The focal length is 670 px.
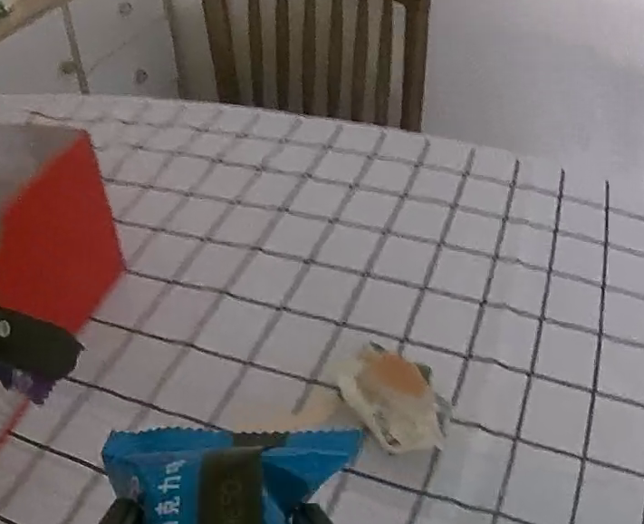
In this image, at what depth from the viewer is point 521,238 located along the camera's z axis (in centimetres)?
44.1

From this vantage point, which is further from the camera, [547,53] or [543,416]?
[547,53]

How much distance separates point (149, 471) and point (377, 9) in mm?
1012

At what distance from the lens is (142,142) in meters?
0.548

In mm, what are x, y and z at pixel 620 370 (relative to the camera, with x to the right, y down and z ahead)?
(170, 55, 351)

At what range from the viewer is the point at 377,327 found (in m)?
0.378

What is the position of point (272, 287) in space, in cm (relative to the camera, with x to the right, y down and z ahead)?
(-3.0, 1.5, 40.5)

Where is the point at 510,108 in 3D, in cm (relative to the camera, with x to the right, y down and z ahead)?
(32.9, -27.0, 112.1)

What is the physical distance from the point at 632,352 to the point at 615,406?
0.149ft

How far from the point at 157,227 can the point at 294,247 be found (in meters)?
0.100

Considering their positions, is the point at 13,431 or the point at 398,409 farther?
the point at 13,431

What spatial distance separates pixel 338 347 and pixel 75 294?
152 millimetres

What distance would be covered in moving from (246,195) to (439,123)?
0.780m

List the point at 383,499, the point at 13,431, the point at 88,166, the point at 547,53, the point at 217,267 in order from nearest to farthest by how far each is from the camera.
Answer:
the point at 383,499
the point at 13,431
the point at 88,166
the point at 217,267
the point at 547,53

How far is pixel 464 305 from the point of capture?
0.391 meters

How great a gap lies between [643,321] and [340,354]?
7.51 inches

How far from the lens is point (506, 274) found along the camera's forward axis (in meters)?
0.413

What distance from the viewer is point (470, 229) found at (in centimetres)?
44.7

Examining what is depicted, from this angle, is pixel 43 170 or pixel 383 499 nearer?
pixel 383 499

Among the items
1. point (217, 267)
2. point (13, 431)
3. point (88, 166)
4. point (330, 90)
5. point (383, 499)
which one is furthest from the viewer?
point (330, 90)

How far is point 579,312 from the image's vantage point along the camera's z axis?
0.386 meters

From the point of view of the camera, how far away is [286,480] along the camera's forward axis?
0.416 feet

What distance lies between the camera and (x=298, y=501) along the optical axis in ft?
0.410
